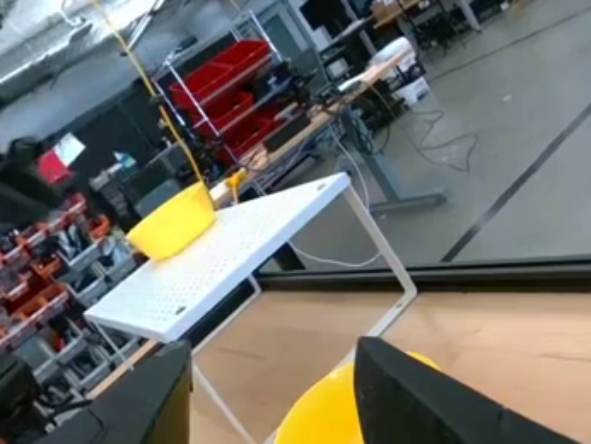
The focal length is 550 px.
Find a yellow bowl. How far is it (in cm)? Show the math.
Position in the image: (171, 227)
Endpoints: (140, 252), (210, 197)
Size in pixels = √((210 − 140)² + (252 − 197)²) = 89 px
True size ≈ 11.0 cm
Distance from the camera = focal length × true size / size in pixels = 550 × 11.0 / 89 = 68.0 cm
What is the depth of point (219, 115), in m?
3.638
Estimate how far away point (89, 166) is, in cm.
422.6
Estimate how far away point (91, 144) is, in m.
4.231
